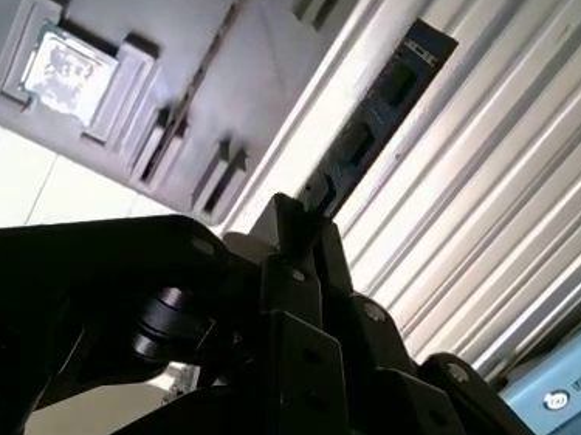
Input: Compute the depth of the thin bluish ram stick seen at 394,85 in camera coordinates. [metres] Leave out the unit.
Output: 0.138
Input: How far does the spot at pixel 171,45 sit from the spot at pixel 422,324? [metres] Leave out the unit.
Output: 0.231
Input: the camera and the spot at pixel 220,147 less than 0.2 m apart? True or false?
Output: False.
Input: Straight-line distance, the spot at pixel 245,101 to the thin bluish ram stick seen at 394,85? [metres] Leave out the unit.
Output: 0.190
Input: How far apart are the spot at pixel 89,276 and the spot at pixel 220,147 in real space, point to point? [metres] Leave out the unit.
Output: 0.238
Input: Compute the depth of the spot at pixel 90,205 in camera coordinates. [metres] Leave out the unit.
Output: 0.344
